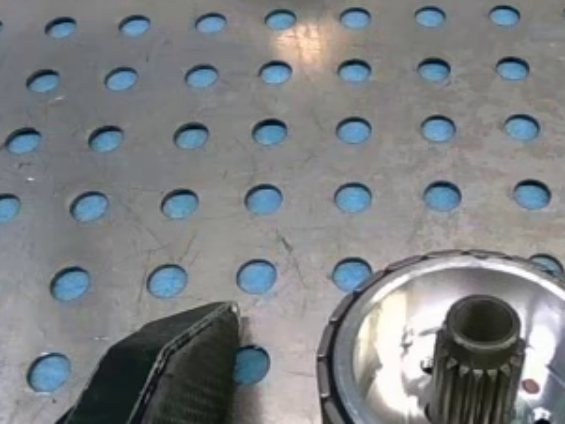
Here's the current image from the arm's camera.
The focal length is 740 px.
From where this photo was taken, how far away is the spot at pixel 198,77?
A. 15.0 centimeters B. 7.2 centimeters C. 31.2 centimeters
A. 15.0 centimeters
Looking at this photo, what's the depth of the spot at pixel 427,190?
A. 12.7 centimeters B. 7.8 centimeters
A. 12.7 centimeters
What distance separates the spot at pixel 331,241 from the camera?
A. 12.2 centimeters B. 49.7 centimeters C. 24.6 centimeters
A. 12.2 centimeters
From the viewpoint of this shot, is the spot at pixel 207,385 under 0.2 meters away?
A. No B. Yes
B. Yes
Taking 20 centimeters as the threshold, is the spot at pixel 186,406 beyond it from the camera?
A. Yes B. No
B. No
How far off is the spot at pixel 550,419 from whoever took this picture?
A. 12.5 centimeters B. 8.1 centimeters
B. 8.1 centimeters
